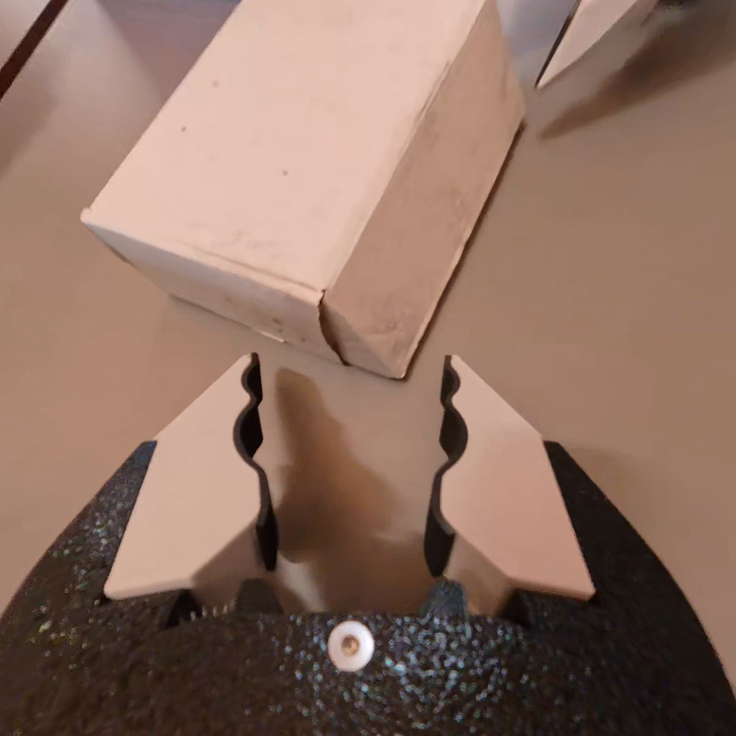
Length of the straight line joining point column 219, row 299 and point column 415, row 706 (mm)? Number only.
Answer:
147
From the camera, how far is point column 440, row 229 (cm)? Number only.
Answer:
15.6
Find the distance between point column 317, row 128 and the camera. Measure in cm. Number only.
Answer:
13.9
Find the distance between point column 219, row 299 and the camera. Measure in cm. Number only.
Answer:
15.2
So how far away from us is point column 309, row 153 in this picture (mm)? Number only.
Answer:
135
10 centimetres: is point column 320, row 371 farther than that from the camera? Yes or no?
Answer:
yes
